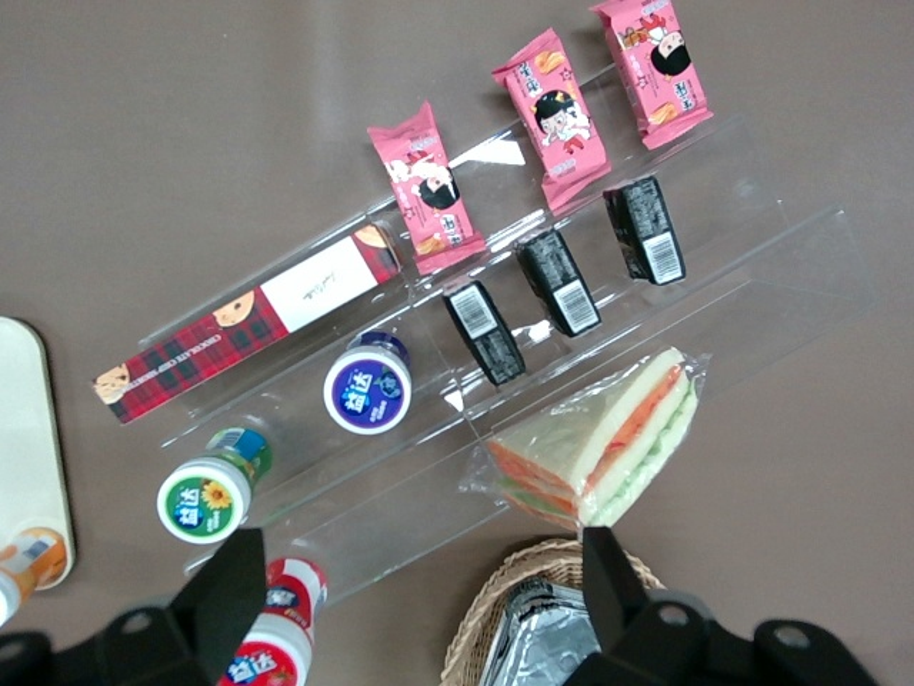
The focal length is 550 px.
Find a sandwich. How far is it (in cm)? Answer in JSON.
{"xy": [576, 463], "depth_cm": 28.8}
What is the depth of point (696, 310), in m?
0.525
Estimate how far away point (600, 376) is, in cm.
53.2
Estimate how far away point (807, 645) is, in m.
0.087
